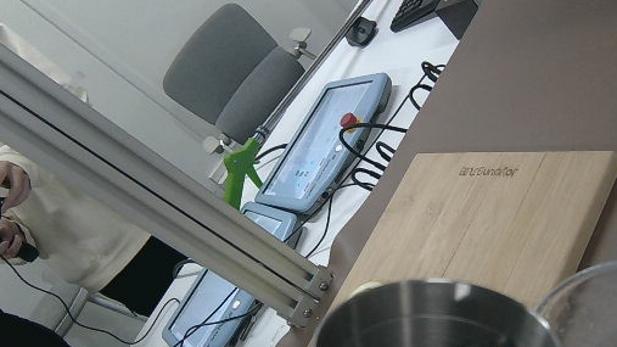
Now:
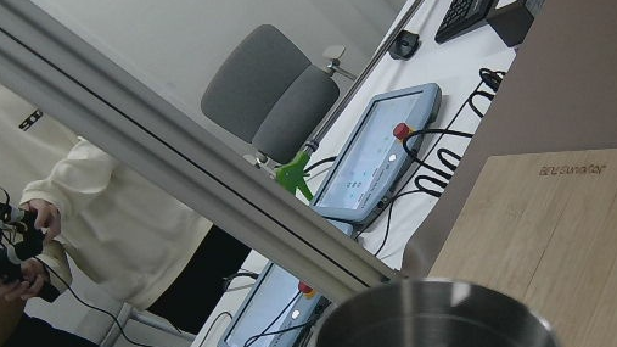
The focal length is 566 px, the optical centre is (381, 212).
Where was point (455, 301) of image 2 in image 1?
moved
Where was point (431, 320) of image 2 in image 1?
moved
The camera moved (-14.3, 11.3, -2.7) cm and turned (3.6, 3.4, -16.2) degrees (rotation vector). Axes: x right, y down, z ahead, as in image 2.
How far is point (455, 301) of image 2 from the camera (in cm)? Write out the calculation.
Same point in image 1: it moved, so can't triangulate
Estimated depth ≈ 17.8 cm
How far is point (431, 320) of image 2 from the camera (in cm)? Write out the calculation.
Same point in image 1: it moved, so can't triangulate
Estimated depth ≈ 18.0 cm
